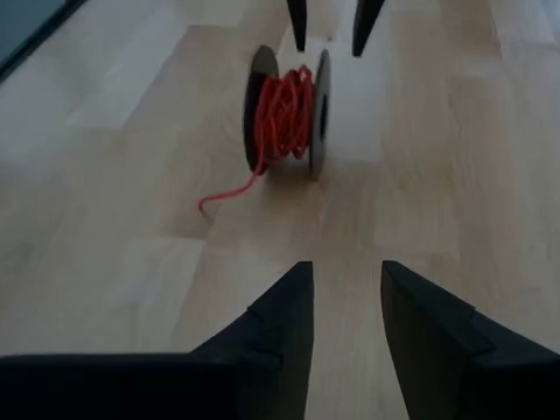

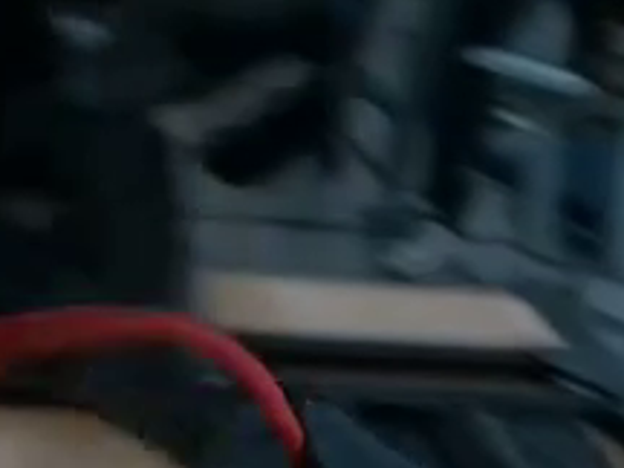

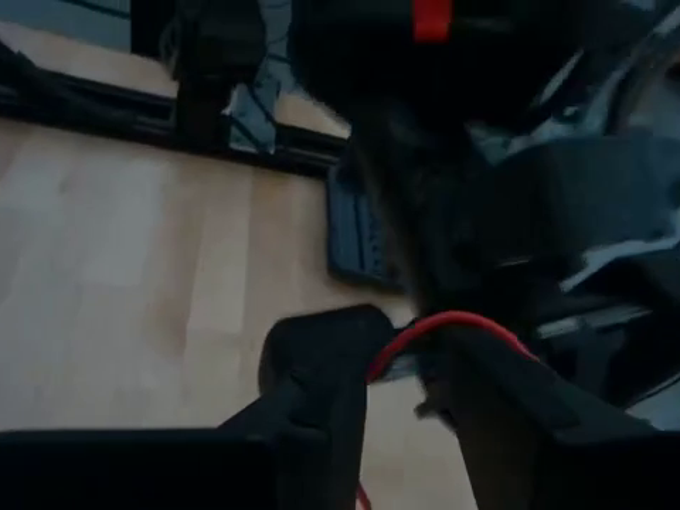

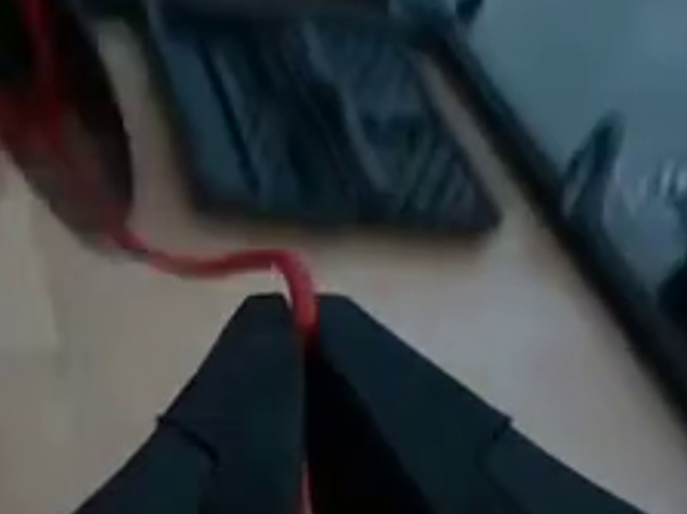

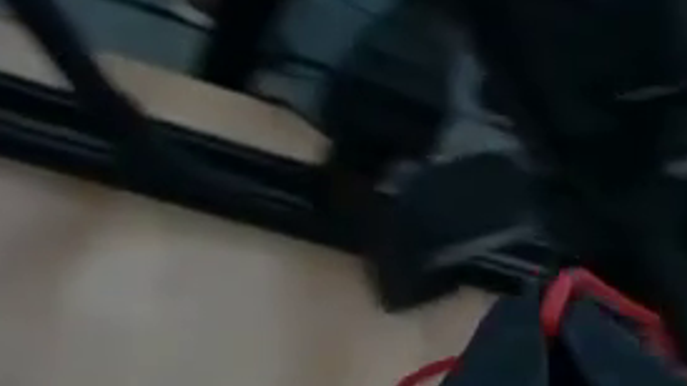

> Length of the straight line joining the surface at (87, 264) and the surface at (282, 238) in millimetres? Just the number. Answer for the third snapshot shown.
174
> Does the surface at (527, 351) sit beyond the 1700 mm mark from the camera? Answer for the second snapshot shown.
No
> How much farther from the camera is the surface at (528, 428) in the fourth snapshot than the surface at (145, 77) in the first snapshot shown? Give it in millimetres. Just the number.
183
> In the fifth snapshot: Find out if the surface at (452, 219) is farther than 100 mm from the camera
Yes
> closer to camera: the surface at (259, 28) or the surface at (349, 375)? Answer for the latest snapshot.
surface at (349, 375)
